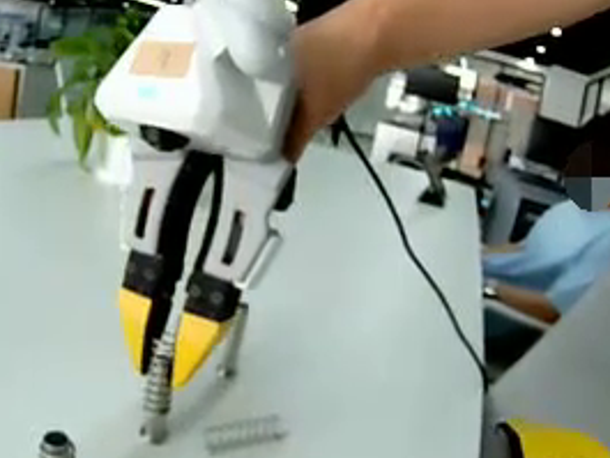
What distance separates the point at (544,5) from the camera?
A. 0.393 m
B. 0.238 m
B
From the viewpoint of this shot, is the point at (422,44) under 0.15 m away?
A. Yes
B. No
B
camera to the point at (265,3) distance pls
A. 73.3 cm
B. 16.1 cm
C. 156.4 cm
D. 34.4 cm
B
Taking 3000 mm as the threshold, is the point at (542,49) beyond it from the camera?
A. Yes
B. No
A
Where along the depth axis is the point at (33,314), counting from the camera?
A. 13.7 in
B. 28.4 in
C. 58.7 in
A
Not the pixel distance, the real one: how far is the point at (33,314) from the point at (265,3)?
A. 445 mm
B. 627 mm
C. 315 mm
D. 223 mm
C
